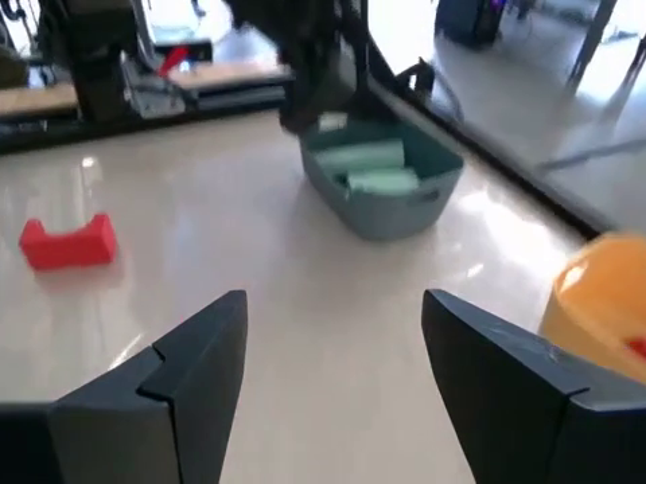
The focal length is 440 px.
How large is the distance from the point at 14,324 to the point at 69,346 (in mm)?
48

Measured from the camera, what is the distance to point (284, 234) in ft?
1.219

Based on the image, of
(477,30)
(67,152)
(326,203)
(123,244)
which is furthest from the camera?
(477,30)

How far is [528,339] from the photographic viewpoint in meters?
0.080

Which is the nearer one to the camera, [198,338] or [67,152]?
[198,338]

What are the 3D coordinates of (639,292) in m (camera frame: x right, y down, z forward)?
(0.214, 0.034, 0.302)

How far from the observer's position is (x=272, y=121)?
524 millimetres

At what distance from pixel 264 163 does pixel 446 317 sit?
383mm

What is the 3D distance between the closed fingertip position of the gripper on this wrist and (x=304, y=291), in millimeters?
218

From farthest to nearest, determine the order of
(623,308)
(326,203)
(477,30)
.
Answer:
(477,30)
(326,203)
(623,308)

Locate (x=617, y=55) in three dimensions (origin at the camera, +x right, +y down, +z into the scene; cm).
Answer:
(197.2, -125.2, 297.9)

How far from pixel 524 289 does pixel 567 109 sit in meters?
2.580

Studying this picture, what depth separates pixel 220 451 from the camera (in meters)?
0.082

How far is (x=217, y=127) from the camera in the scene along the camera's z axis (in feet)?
1.667

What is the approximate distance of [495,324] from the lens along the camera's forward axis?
3.41 inches

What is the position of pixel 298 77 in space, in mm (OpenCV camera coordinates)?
(-16, -106, 278)

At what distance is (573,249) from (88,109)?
50.1 cm

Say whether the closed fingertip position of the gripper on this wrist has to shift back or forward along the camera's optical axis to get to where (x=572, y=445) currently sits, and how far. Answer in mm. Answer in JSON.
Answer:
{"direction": "back", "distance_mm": 50}

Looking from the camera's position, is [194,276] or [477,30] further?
[477,30]

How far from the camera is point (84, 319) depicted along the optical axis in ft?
0.975

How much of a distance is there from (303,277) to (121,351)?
13.6 cm

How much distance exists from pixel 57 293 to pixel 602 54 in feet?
11.812

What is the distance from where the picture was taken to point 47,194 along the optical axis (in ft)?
1.318

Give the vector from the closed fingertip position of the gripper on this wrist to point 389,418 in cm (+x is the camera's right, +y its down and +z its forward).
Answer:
(3.3, 8.6, 14.8)

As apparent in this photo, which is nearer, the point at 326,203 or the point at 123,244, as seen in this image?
the point at 123,244

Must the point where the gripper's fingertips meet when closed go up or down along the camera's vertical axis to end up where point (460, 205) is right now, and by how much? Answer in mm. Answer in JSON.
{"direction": "up", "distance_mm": 52}

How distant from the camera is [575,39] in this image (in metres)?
3.037
